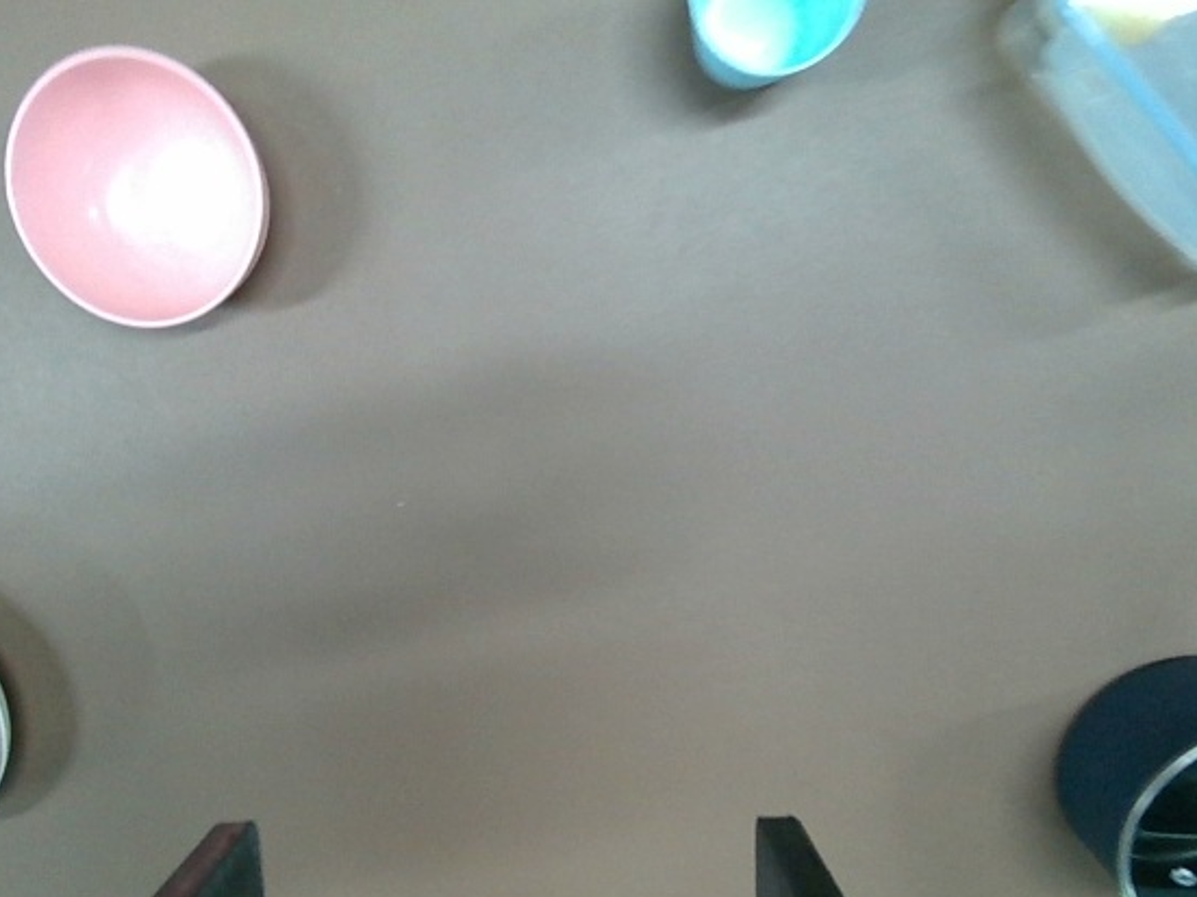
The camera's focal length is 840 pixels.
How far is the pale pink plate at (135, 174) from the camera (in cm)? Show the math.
True span ≈ 13.7 cm
Opposite edges: (47, 274), (222, 99)
Apparent span = √((222 - 47)² + (274 - 99)²) = 247 px
Distance = focal length × true span / apparent span = 840 × 13.7 / 247 = 46.6 cm
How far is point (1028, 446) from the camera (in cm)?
49.8
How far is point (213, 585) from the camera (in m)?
0.552
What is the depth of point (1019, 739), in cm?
55.3
